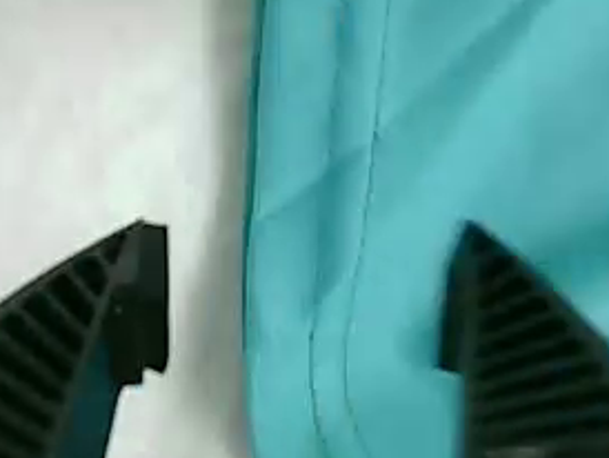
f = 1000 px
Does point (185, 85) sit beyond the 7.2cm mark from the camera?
Yep
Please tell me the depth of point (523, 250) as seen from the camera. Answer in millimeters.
186mm
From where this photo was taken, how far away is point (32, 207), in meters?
0.184m
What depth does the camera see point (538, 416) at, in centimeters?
9.9cm
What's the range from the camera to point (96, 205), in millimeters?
184mm
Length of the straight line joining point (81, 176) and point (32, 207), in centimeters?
1.1cm
